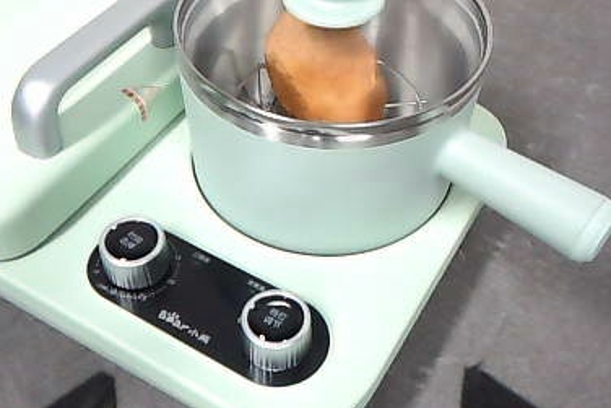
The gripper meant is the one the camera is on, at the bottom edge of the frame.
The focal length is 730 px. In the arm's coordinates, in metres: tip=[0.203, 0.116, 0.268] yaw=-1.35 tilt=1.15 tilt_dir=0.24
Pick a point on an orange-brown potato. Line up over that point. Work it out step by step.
Orange-brown potato: at (322, 67)
Spot straight below the gripper: below the picture
Gap right in the picture ≈ 0.012 m
Gap up in the picture ≈ 0.233 m
Picture right, in the arm's axes = (cos(yaw), sin(yaw)) = (cos(-1.35), sin(-1.35)) = (0.219, -0.976)
Picture up, in the arm's axes = (-sin(yaw), cos(yaw)) = (0.976, 0.219)
Move = gap right × picture right + gap up × picture up = 0.012 × (0.219, -0.976) + 0.233 × (0.976, 0.219) = (0.230, 0.039) m
Target = tip + move = (0.203, 0.116) + (0.230, 0.039) = (0.433, 0.155) m
Distance to move = √(0.230² + 0.039²) = 0.233 m
Lined up before the move (within 0.02 m)? 0.233 ≥ 0.02, so no
